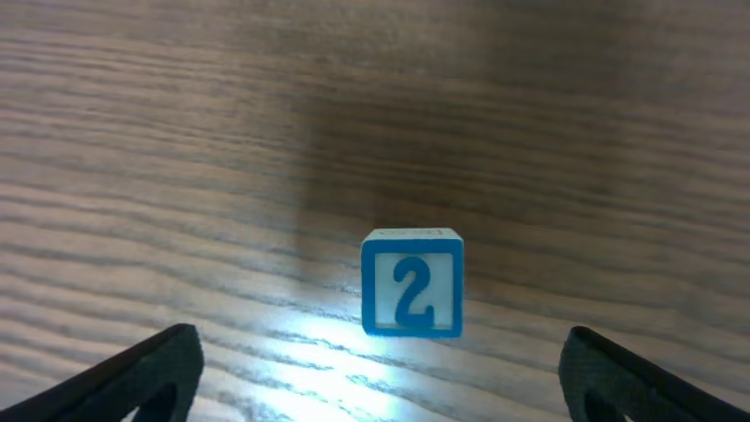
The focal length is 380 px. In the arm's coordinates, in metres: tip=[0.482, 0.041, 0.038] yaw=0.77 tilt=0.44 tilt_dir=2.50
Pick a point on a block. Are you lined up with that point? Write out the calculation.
Block: pixel (413, 257)
Going straight down, the gripper lands at: (378, 327)
Error right in the picture ≈ 0.010 m
Error up in the picture ≈ 0.021 m
Picture right, in the arm's axes = (cos(yaw), sin(yaw)) = (cos(0.77), sin(0.77)) = (0.718, 0.696)
Picture up, in the arm's axes = (-sin(yaw), cos(yaw)) = (-0.696, 0.718)
Move = error right × picture right + error up × picture up = 0.010 × (0.718, 0.696) + 0.021 × (-0.696, 0.718) = (-0.007, 0.022) m
New position = tip + move = (0.482, 0.041) + (-0.007, 0.022) = (0.475, 0.063) m
Length of the move = √((-0.007)² + 0.022²) = 0.023 m
Lined up (within 0.02 m)? 0.023 ≥ 0.02, so no
